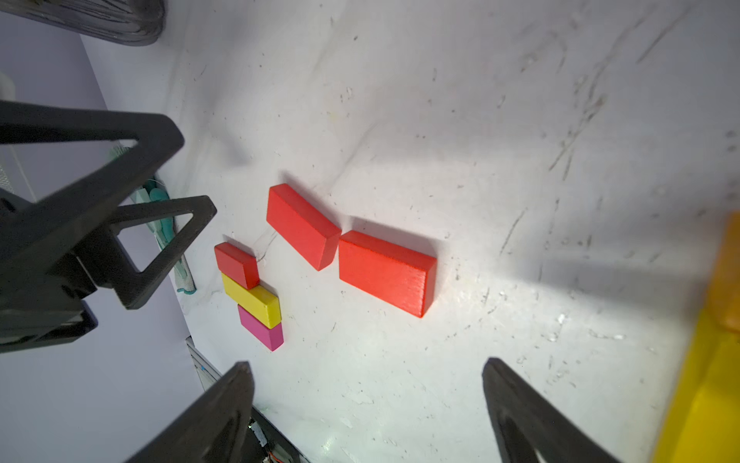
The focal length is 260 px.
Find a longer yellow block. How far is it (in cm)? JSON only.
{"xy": [260, 303], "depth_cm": 25.5}
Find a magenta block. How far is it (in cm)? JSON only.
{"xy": [271, 336], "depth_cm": 26.6}
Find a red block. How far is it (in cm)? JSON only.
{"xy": [389, 271], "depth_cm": 14.1}
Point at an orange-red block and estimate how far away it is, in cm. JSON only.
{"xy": [237, 264], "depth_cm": 26.2}
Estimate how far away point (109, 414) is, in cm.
54.2
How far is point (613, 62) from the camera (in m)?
0.08
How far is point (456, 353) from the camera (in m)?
0.15
